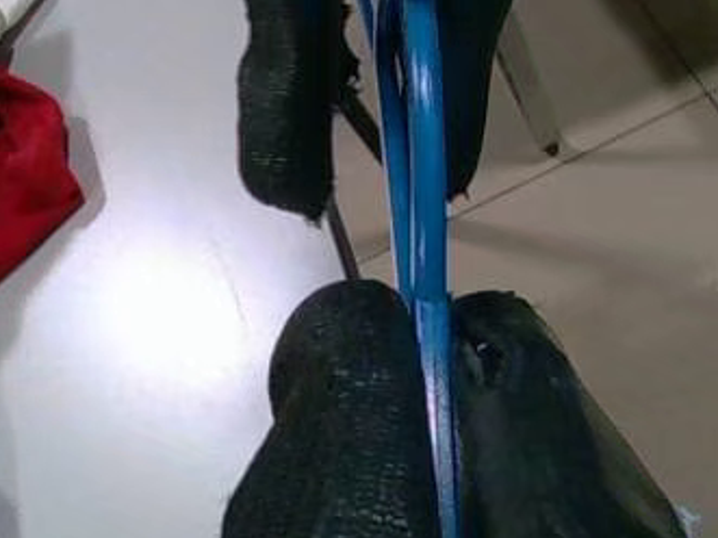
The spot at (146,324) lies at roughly 12.2 inches from the camera.
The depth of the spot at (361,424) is 2.7 inches.
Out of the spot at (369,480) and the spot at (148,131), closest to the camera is the spot at (369,480).
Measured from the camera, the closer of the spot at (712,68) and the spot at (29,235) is the spot at (29,235).
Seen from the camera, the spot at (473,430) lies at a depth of 2.8 inches.
